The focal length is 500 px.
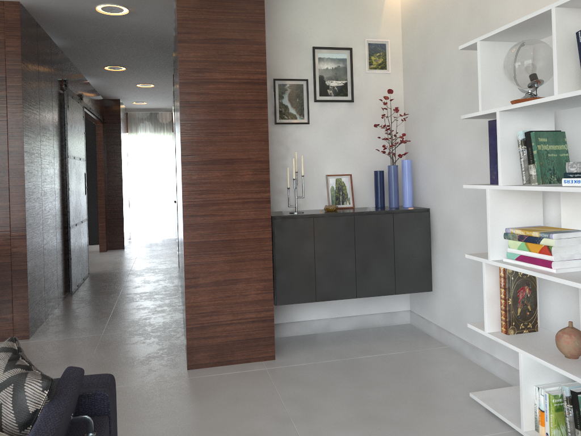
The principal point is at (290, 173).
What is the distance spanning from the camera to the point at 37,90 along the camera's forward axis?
13.8 ft

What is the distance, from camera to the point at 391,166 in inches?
144

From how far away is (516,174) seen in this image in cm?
231

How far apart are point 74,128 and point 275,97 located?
298 centimetres

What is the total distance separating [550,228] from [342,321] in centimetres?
190

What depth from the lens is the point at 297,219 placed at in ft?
10.8

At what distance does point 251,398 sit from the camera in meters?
2.66

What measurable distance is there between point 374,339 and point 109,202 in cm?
617

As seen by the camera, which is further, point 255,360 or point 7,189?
point 7,189

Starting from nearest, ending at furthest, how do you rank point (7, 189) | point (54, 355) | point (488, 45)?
point (488, 45) → point (54, 355) → point (7, 189)

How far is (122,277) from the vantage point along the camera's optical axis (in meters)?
6.04

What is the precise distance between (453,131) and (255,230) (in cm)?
142

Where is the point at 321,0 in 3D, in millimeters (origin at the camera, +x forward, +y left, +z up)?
(3758, -236, 1296)

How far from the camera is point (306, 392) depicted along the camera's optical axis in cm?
272

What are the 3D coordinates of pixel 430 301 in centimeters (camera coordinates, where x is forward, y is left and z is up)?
(358, -100, -92)

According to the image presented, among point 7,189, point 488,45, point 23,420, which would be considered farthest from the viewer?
point 7,189

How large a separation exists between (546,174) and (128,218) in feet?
27.6

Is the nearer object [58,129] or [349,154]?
[349,154]

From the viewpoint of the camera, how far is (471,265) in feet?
10.1

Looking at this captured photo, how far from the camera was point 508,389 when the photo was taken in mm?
2617

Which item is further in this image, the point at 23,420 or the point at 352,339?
the point at 352,339

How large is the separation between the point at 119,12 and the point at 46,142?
135cm

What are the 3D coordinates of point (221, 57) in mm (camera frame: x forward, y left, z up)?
(3147, 433, 726)
